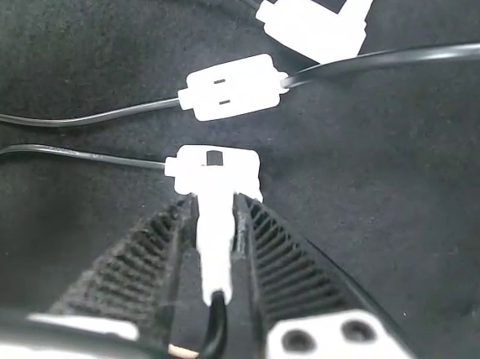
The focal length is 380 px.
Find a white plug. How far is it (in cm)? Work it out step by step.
Position in the image: (240, 86)
Opposite edges: (227, 63), (239, 114)
Size in the image = sqrt((239 - 227)**2 + (114 - 63)**2) = 52 px
Real size ~ 2.8 cm
Depth = focal length * real size / size in the image = 380 * 2.8 / 52 = 20.5 cm
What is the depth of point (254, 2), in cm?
21.5
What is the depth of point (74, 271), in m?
0.259
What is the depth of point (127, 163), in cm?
23.9
